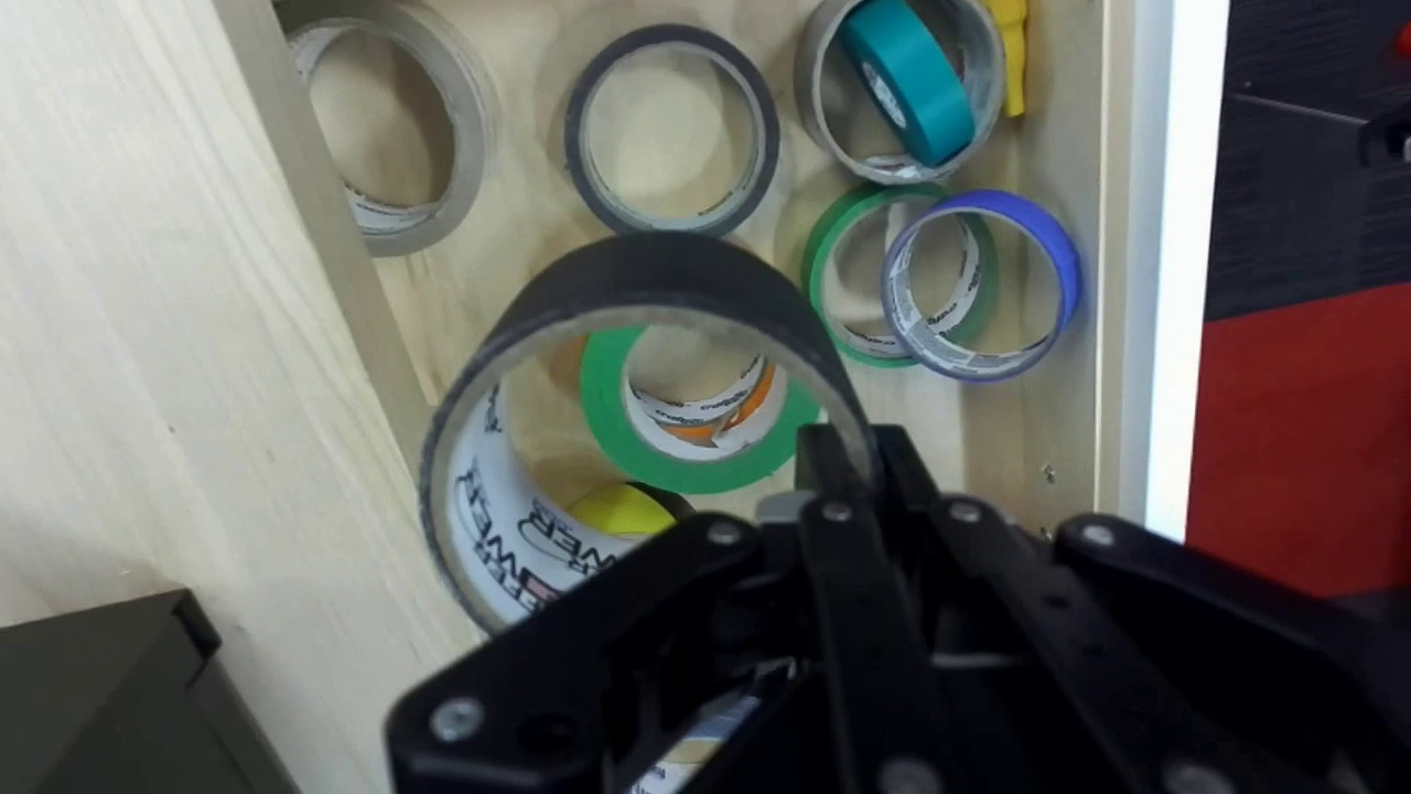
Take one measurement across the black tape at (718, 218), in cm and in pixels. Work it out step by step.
True size ≈ 9.3 cm
Edges: (564, 125), (779, 133)
Apparent size = sqrt((779 - 564)^2 + (133 - 125)^2) = 215 px
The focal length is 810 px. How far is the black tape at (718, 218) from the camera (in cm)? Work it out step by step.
Depth = focal length * true size / apparent size = 810 * 9.3 / 215 = 35.0 cm
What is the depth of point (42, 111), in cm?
21.4
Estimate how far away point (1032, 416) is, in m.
0.438
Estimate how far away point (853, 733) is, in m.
0.074
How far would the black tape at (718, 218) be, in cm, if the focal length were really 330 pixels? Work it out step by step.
Depth = focal length * true size / apparent size = 330 * 9.3 / 215 = 14.3 cm
